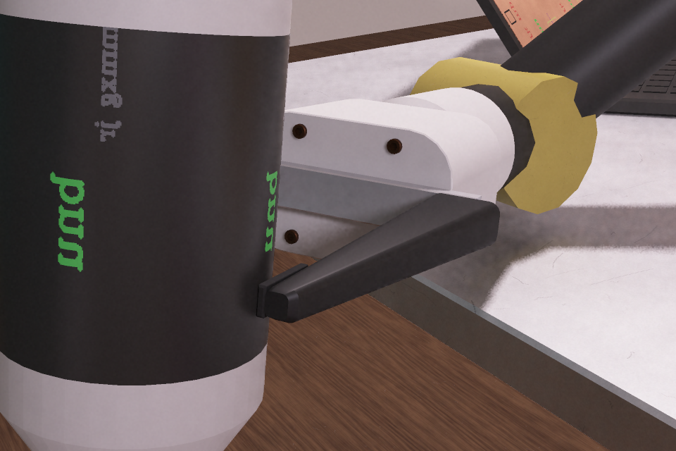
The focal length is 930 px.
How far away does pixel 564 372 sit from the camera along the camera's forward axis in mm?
353

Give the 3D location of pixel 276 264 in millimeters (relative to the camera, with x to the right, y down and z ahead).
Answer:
(-149, 94, 2237)

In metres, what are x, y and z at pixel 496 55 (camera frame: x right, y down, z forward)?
(0.153, -0.164, 0.892)

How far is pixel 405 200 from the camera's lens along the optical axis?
0.293 m

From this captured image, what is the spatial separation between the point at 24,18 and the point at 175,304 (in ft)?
0.197

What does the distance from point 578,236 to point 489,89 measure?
0.090 metres

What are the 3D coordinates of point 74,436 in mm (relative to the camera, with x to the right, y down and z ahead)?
(-53, 42, 186)

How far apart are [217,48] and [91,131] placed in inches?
1.09

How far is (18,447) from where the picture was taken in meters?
1.572

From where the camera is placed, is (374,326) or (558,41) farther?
(374,326)

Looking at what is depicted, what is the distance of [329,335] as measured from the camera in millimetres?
1887

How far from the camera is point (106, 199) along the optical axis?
173mm

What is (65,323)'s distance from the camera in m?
0.180

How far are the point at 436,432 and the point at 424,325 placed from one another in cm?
115.8

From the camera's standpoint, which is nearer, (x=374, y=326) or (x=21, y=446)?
(x=21, y=446)

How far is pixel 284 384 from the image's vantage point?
171.6 cm

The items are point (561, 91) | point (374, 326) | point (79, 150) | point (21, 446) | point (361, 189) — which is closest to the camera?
point (79, 150)

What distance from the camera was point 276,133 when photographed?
19.2 cm

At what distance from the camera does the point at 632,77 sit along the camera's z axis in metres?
0.460

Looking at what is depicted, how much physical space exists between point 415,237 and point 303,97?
548 millimetres

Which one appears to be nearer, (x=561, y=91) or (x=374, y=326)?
(x=561, y=91)

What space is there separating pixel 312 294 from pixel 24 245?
5.9 centimetres

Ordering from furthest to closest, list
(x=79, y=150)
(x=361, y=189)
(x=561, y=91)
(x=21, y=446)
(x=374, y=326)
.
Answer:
(x=374, y=326)
(x=21, y=446)
(x=561, y=91)
(x=361, y=189)
(x=79, y=150)
